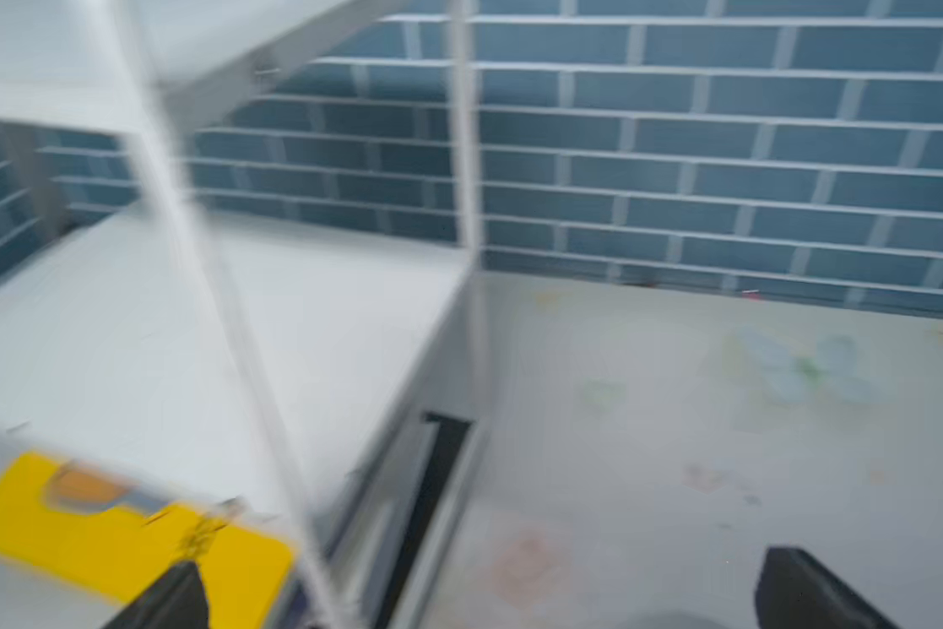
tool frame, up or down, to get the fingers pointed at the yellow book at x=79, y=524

Down.

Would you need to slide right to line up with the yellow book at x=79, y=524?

No.

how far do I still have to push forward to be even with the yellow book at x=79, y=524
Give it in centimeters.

Roughly 16.6 centimeters.

